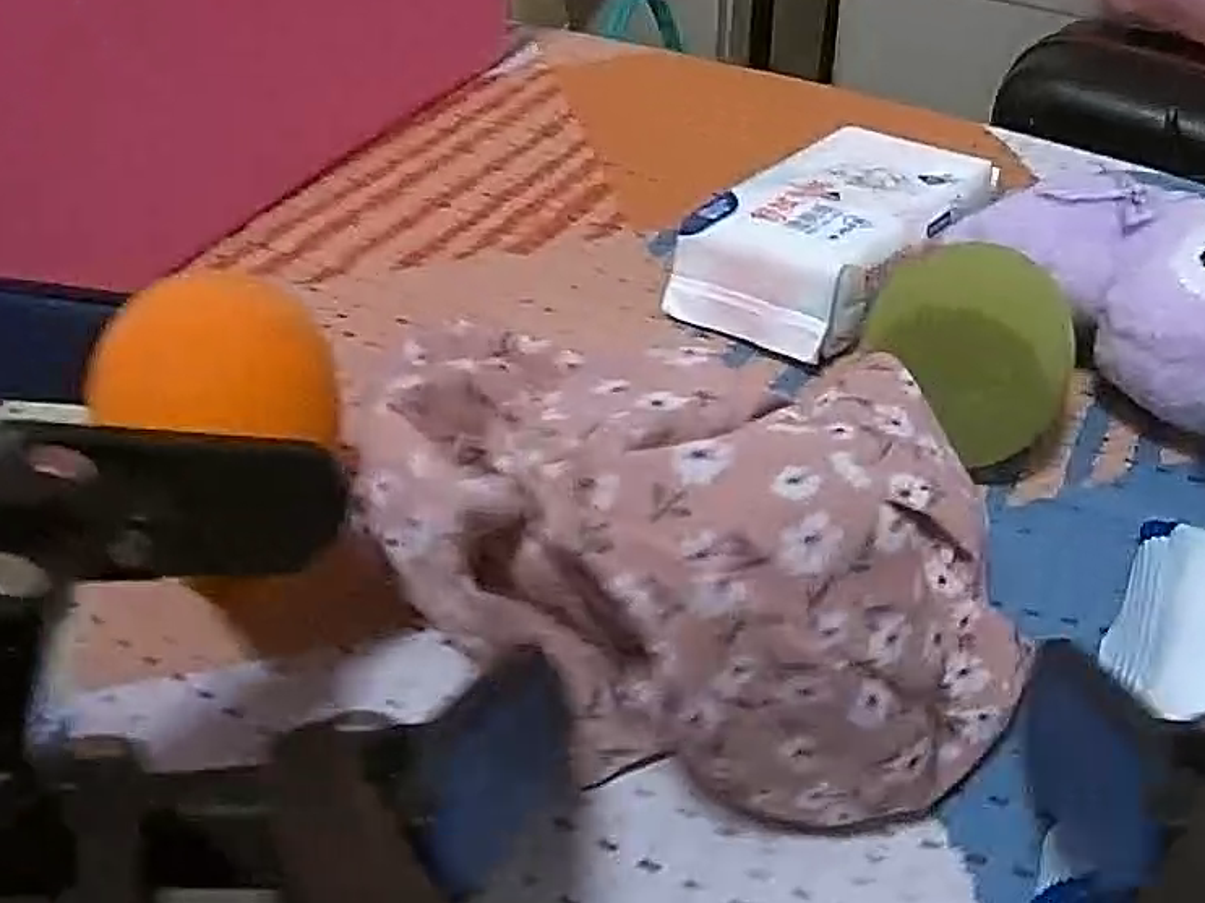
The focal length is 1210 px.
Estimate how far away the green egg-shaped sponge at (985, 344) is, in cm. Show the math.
Actual size ≈ 4.0 cm
Opposite edges: (911, 258), (1053, 423)
Size in pixels = √((1053 - 911)² + (423 - 258)²) = 218 px
Depth = focal length × actual size / size in pixels = 1210 × 4.0 / 218 = 22.2 cm
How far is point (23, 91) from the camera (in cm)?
20.3
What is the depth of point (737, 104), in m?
0.367
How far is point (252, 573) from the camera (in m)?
0.137
